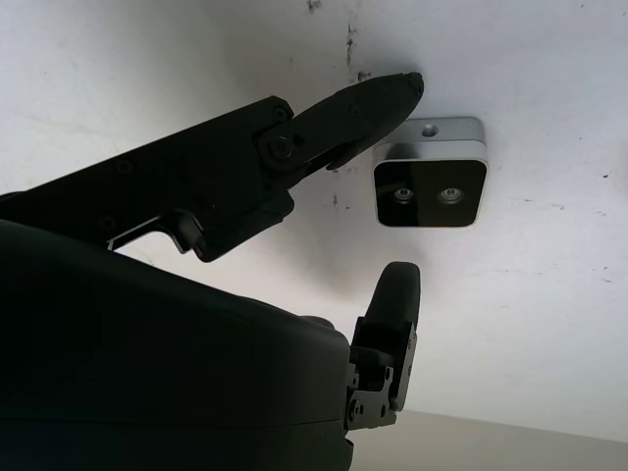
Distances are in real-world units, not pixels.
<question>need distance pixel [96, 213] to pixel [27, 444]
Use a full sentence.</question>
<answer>Taking depth into account, pixel [96, 213] and pixel [27, 444] are 1.5 inches apart.</answer>
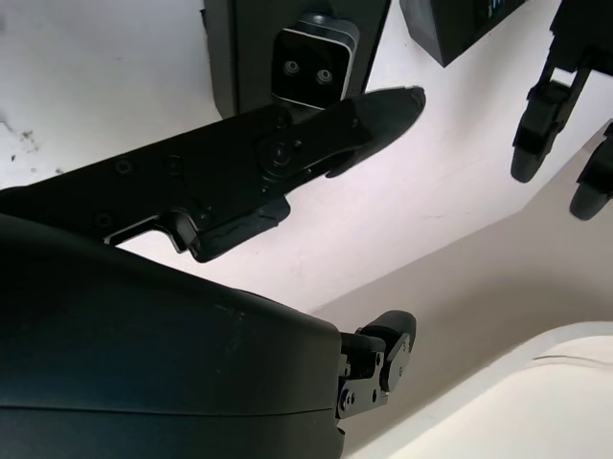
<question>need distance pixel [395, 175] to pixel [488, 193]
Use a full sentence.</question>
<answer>Taking depth into account, pixel [395, 175] and pixel [488, 193] are 12.0 inches apart.</answer>
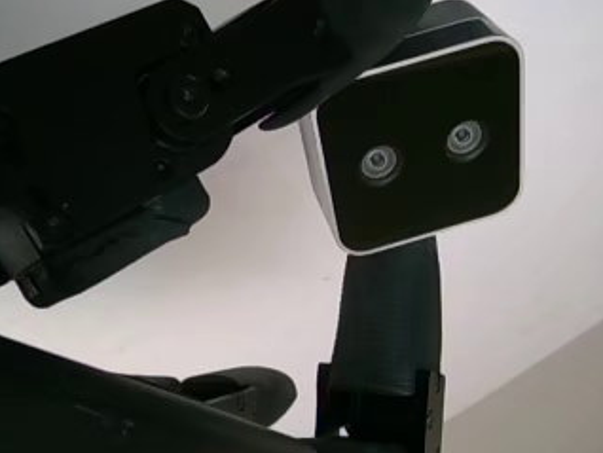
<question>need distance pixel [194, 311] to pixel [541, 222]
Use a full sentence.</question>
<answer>Taking depth into account, pixel [194, 311] and pixel [541, 222] are 10.4 inches apart.</answer>
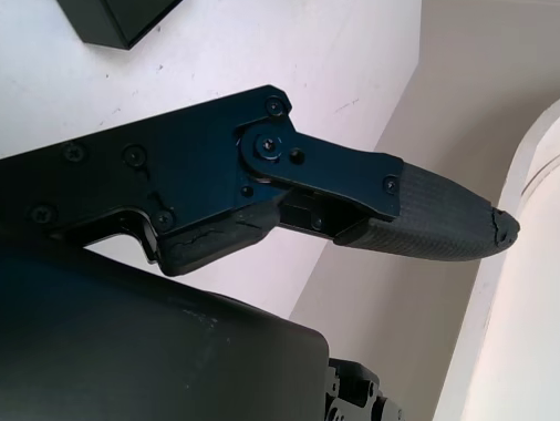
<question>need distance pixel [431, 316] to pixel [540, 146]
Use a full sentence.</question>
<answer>Taking depth into account, pixel [431, 316] and pixel [540, 146] are 16.6 inches apart.</answer>
